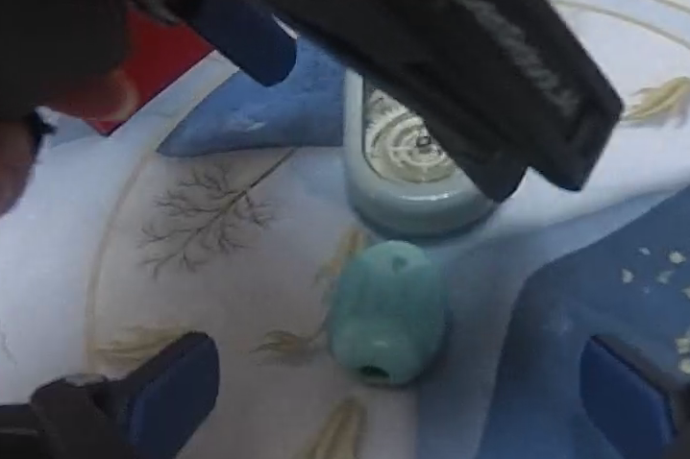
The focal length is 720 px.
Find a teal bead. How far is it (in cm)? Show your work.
Location: (390, 295)
Edges: (380, 383), (395, 241)
Size in pixels = sqrt((395 - 380)^2 + (383 - 241)^2) = 143 px
Physical size ≈ 3.8 cm
Distance from the camera = focal length * physical size / size in pixels = 720 * 3.8 / 143 = 19.1 cm
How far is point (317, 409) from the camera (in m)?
0.186
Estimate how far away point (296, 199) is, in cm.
23.4
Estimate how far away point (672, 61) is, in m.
0.259
